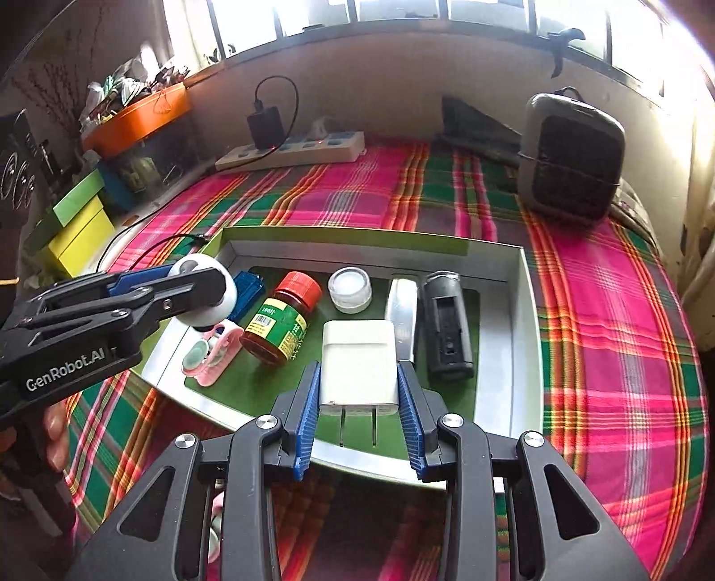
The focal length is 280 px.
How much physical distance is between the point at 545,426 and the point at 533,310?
6.9 cm

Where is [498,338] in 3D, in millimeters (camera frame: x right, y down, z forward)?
(91, 25, 159)

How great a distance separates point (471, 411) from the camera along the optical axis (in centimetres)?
13.5

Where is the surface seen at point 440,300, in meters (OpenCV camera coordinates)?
(0.050, 0.000, 0.156)

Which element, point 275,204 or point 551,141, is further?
point 275,204

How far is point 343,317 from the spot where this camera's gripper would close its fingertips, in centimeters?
6.2

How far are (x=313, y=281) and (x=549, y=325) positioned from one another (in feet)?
0.555

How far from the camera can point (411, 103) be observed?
0.351 meters

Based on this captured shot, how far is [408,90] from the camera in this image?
0.335 metres

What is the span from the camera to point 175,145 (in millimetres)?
438

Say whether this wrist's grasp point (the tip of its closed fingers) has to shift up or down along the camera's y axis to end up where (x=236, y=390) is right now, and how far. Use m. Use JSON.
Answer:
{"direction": "down", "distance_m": 0.022}

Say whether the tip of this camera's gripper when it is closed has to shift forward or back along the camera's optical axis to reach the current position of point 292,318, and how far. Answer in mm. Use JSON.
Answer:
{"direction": "forward", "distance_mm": 28}

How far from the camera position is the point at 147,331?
0.256 feet

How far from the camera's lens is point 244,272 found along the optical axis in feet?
0.671

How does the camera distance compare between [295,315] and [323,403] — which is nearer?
[323,403]

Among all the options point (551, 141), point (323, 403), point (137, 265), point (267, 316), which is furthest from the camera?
point (137, 265)

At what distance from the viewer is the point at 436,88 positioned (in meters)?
0.318

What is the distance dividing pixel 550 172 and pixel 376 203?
187 millimetres

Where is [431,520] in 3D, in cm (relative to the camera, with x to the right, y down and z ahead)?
(3.8, 11.1, 10.1)

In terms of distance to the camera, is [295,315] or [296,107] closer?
[295,315]

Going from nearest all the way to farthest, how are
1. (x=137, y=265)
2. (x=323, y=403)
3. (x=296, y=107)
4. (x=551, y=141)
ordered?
(x=323, y=403) → (x=551, y=141) → (x=137, y=265) → (x=296, y=107)

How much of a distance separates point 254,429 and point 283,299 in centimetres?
9.9

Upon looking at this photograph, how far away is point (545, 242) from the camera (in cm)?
21.2

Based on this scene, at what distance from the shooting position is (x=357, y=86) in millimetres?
351

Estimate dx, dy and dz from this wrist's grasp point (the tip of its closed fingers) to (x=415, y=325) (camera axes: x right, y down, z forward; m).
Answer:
(0.035, -0.021, 0.034)

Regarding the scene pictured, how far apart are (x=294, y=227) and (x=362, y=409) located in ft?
0.483

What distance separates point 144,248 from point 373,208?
323 millimetres
